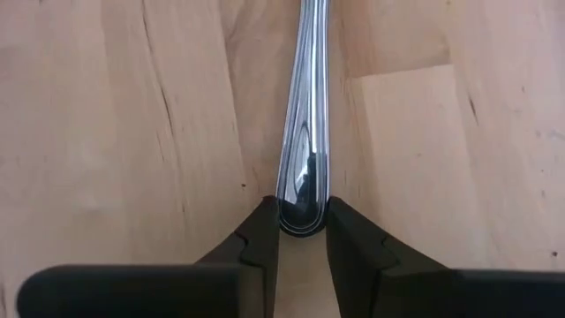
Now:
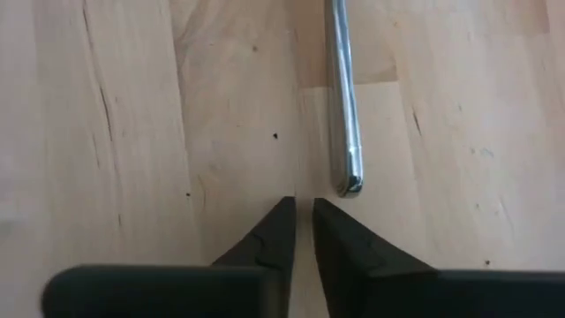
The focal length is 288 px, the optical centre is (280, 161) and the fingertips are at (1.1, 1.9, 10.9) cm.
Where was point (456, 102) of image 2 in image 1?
[519, 83]
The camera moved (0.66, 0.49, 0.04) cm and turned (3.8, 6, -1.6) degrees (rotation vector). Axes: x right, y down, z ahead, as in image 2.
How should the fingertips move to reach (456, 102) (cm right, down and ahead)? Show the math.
Match in image 1: (519, 83)
Lens distortion: small
Corrected for the turn = (519, 83) rotated by (-3.8, -6, 1.6) degrees = (471, 114)
Parallax in x = 471 - 456 = 15 px
Pixels from centre = 471 - 280 = 191 px
Depth = (focal length * move right - pixels from centre * move ahead) / parallax = (288 * 0.66 - 191 * 0.04) / 15 = (190.08 - 7.64) / 15 = 182.44 / 15 = 12.2 cm
Right of the camera = (x - centre x) * depth / focal length = (456 - 280) * 12.2 / 288 = 7.5 cm
Down from the camera = (y - centre y) * depth / focal length = (102 - 161) * 12.2 / 288 = -2.5 cm
Offset = (right, down, depth) - fingertips = (7.5, -2.5, 12.2) - (1.1, 1.9, 10.9) = (6.4, -4.4, 1.3) cm
Between the fingers? no
